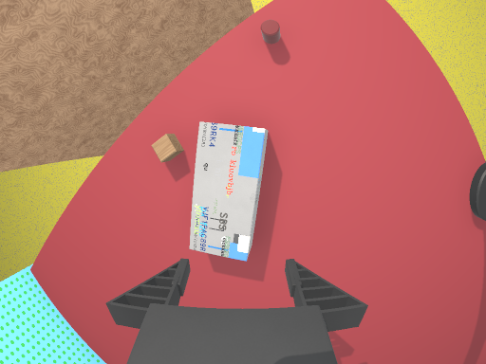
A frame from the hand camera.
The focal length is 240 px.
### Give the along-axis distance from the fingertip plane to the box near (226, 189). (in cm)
10.8 centimeters

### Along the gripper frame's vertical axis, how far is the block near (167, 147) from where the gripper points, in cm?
up 5.6 centimeters

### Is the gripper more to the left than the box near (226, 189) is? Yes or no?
no

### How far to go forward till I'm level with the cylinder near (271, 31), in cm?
14.4 centimeters

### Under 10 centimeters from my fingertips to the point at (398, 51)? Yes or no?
no

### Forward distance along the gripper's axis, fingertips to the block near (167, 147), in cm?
14.7 centimeters

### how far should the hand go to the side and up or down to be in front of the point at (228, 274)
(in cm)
left 1.7 centimeters, then down 12.4 centimeters

